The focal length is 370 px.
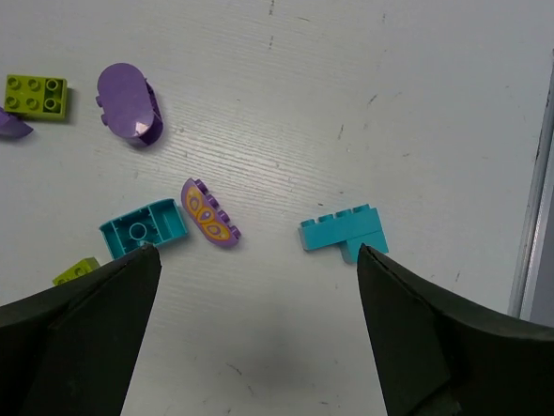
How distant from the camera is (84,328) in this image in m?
0.091

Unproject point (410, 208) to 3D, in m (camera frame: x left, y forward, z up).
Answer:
(-0.122, 0.336, 0.000)

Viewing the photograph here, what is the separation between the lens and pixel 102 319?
10.0 cm

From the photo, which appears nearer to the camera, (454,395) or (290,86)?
(454,395)

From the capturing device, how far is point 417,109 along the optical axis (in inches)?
13.55

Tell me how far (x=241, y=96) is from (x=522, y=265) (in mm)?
304

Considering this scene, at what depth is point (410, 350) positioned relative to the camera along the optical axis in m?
0.094

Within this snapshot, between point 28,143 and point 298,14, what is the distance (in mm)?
269

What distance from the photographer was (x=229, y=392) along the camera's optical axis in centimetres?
31.4

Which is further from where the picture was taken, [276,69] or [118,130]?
[276,69]

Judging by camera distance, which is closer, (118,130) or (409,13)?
(118,130)

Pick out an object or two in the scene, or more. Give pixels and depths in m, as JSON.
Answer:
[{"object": "cyan stepped brick", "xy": [346, 232], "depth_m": 0.299}]

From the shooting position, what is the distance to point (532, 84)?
0.354m

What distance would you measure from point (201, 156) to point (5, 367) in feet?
0.901

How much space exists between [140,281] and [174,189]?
20.5 centimetres

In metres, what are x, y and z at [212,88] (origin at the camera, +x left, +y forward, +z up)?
(0.058, 0.333, 0.108)

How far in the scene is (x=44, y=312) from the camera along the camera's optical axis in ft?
0.258

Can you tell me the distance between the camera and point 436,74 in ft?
1.142
